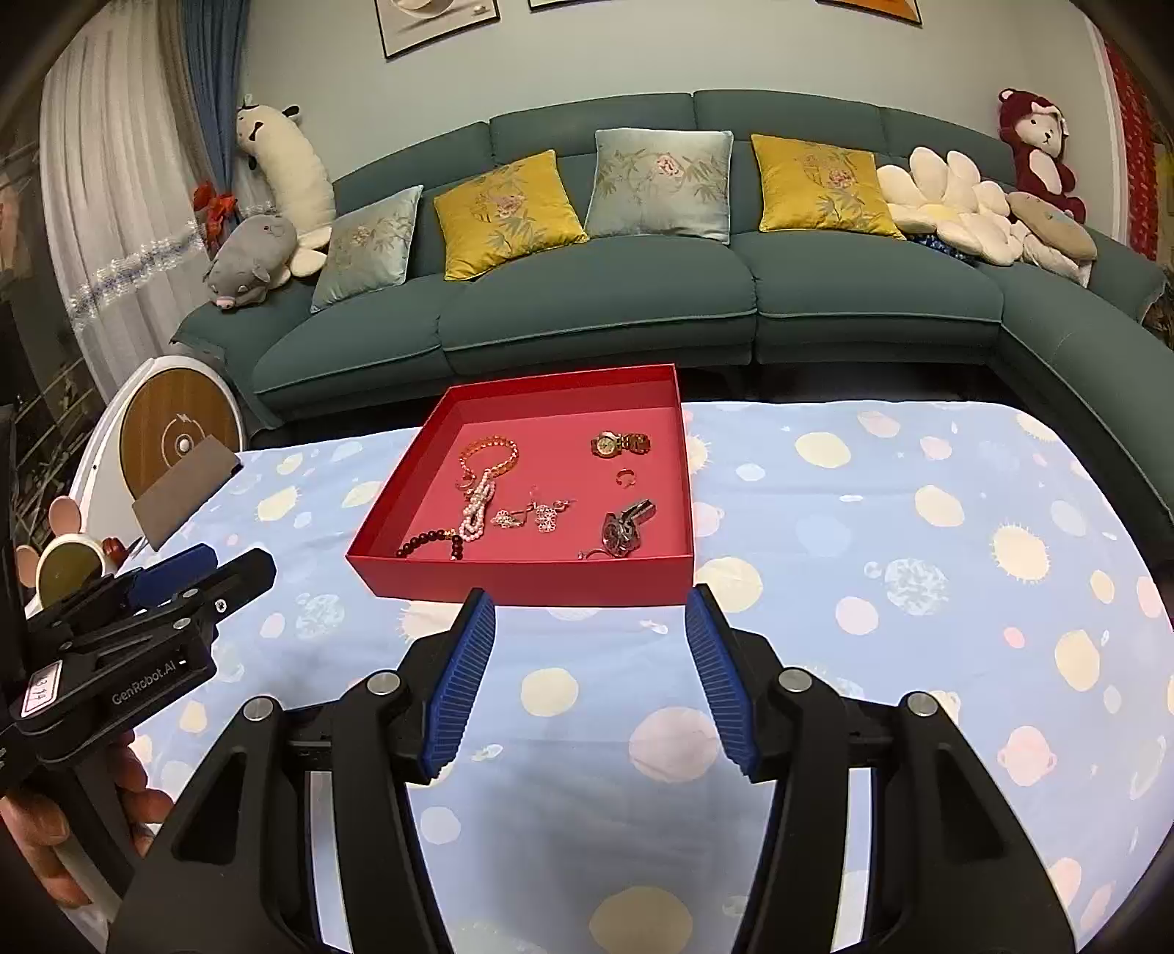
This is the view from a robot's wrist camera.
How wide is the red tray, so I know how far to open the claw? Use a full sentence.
In reality, the red tray is 10.0 inches wide.

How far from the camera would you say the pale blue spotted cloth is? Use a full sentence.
The camera is separated from the pale blue spotted cloth by 10.0 inches.

